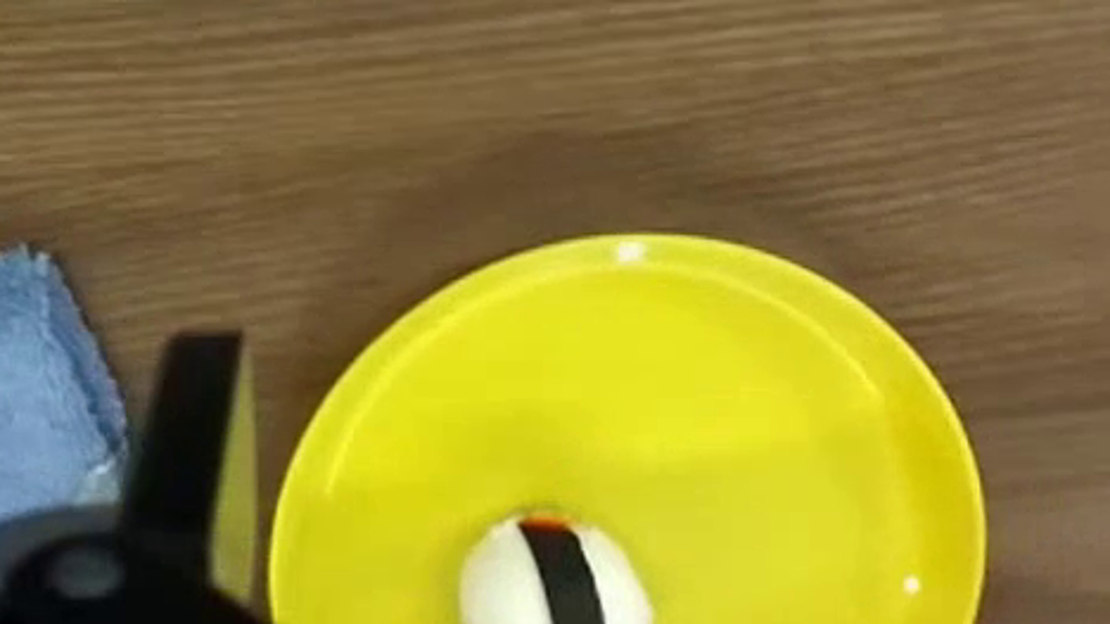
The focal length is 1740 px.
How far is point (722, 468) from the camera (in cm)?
45.8
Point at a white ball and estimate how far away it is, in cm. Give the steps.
Position in the image: (551, 584)
Endpoints: (461, 605), (648, 605)
Apparent size = 648 - 461 = 187 px
Physical size ≈ 4.9 cm
Distance from the camera = focal length * physical size / apparent size = 1740 * 4.9 / 187 = 45.6 cm
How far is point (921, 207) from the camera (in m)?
0.44
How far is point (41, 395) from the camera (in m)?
0.42
